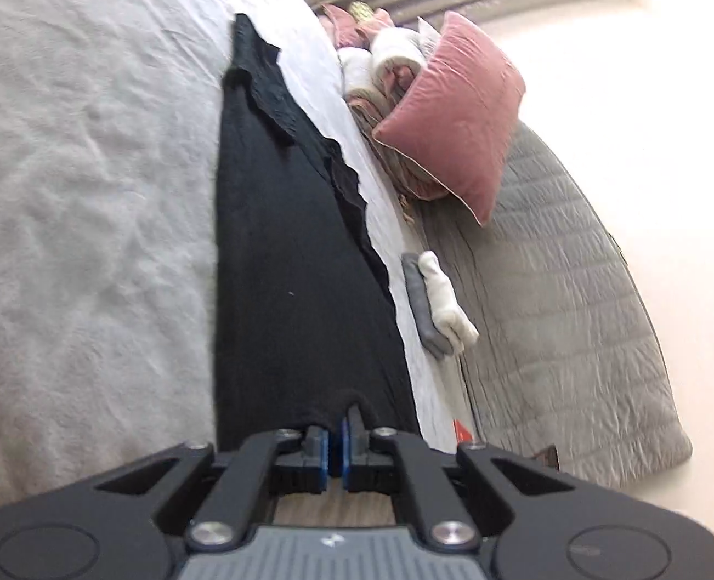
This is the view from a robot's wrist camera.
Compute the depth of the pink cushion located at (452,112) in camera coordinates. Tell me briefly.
Around 102.9 cm.

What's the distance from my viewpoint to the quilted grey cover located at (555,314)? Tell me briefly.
The camera is 111.6 cm from the quilted grey cover located at (555,314).

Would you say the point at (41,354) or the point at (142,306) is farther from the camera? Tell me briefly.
The point at (142,306) is farther.

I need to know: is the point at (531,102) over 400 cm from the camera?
No

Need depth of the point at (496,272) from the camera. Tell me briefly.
121.0 cm, roughly.

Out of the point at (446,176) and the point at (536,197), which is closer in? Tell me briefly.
The point at (446,176), it seems.

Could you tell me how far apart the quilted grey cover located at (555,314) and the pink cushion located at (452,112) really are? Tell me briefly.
64.8 cm or so.

